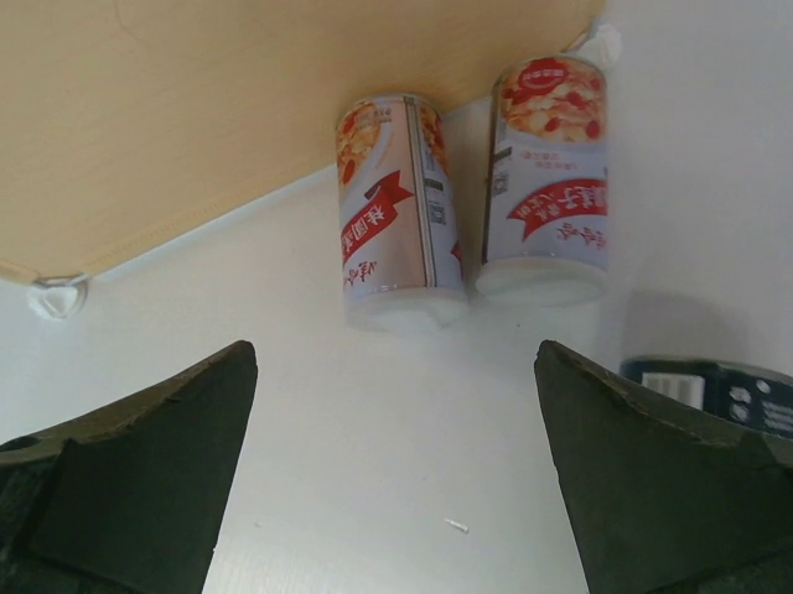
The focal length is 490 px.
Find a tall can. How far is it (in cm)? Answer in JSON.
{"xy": [400, 244], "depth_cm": 23.5}
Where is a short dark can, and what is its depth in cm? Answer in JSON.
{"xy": [752, 396], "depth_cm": 18.2}
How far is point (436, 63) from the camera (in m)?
0.275
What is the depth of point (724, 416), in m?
0.182
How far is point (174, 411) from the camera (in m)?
0.096
